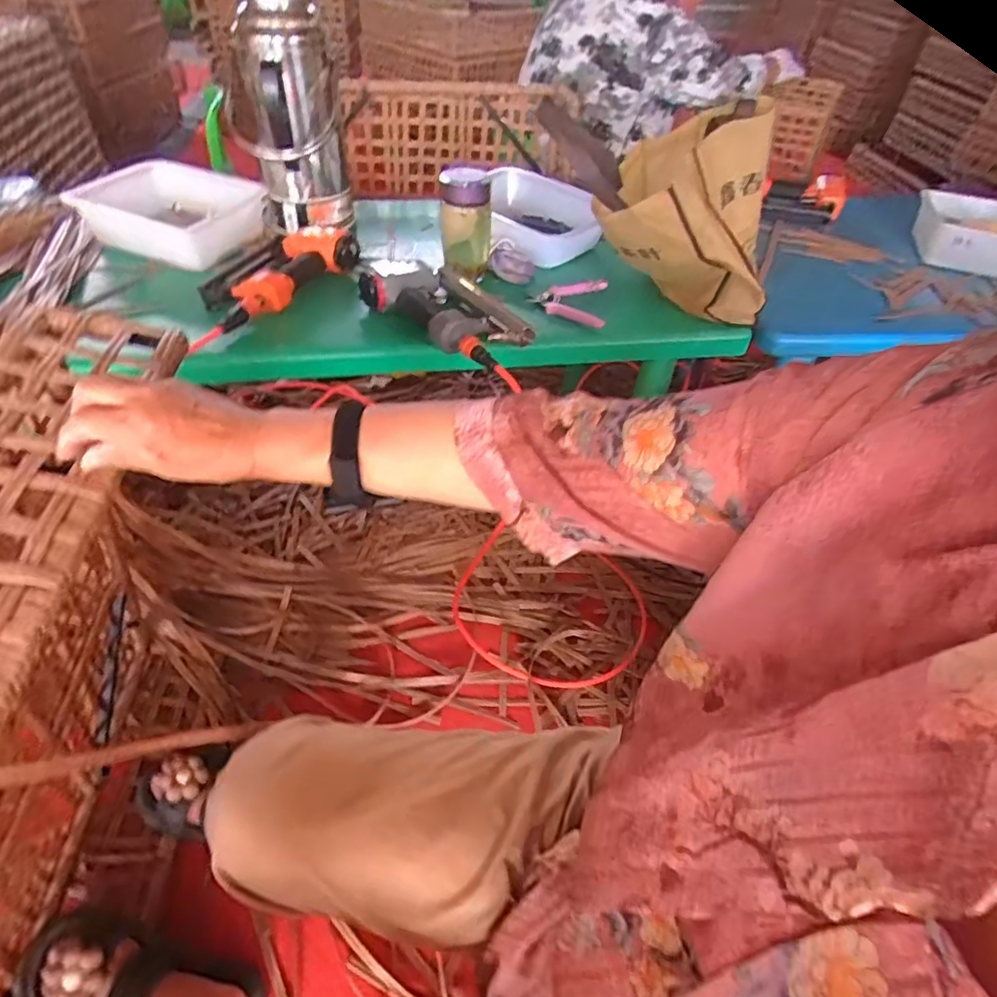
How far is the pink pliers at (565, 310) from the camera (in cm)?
93.7
